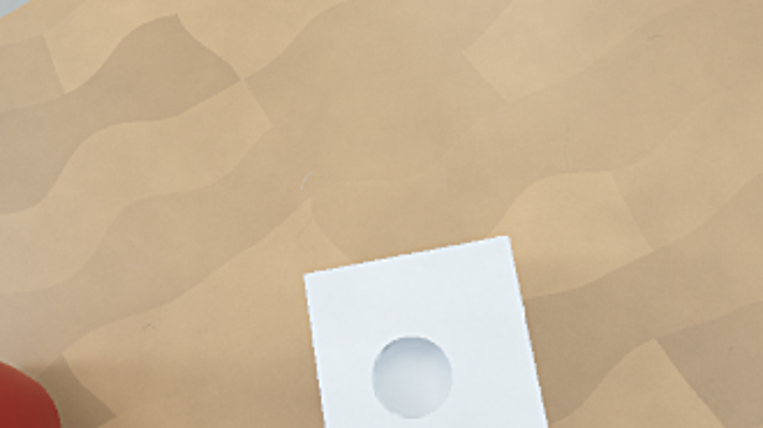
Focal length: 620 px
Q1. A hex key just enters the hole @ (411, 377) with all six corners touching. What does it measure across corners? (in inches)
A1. 1.0

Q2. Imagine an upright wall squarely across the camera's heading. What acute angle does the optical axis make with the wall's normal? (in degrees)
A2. 73

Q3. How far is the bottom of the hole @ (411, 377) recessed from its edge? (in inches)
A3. 0.3

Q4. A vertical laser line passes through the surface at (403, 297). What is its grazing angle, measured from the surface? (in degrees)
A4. 90

